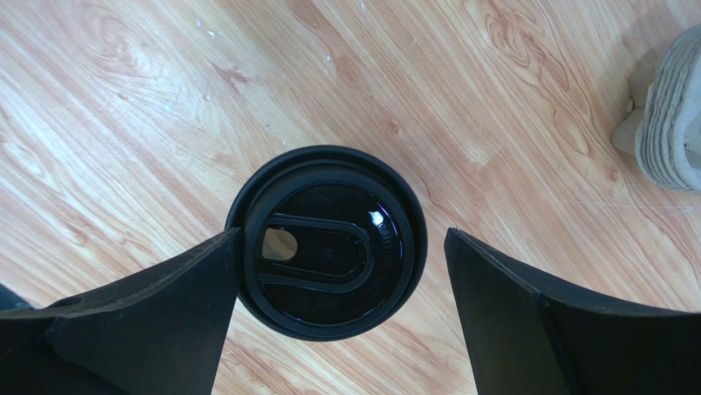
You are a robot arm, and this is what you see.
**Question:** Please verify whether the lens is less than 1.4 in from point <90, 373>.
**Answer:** no

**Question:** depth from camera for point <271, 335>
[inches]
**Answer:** I'd say 10.4 in.

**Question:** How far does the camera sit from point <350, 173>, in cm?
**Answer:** Point <350, 173> sits about 15.0 cm away.

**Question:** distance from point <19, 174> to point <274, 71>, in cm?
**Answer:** Around 17.3 cm.

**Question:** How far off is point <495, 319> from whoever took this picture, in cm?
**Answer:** That's 9.9 cm.

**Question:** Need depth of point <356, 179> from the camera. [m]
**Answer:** The depth is 0.150 m.

